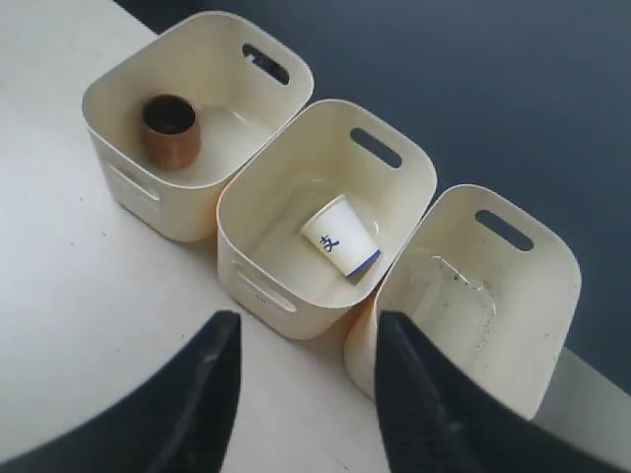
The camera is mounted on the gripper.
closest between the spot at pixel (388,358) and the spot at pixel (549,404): The spot at pixel (388,358)
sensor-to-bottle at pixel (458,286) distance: 65 cm
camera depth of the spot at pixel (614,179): 79 cm
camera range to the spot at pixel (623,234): 83 cm
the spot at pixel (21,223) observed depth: 56 cm
